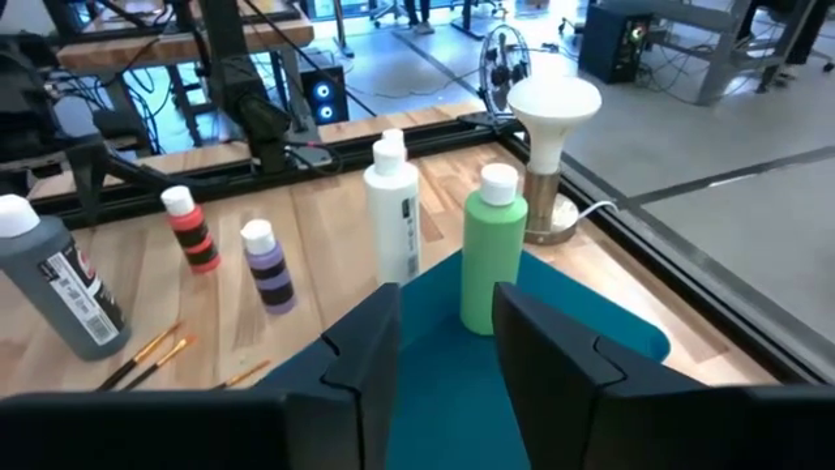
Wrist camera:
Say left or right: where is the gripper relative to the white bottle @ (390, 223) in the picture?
right
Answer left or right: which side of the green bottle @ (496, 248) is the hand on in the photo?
left
